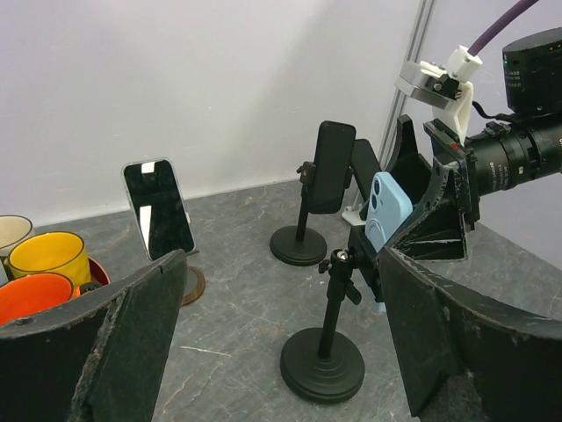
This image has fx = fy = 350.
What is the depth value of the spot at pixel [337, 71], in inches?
It's about 34.4 in away.
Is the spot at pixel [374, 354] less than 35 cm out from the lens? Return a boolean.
false
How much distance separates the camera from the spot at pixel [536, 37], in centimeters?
Roughly 27.1 cm from the viewpoint.
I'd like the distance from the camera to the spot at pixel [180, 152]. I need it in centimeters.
Somewhere near 75.9 cm.
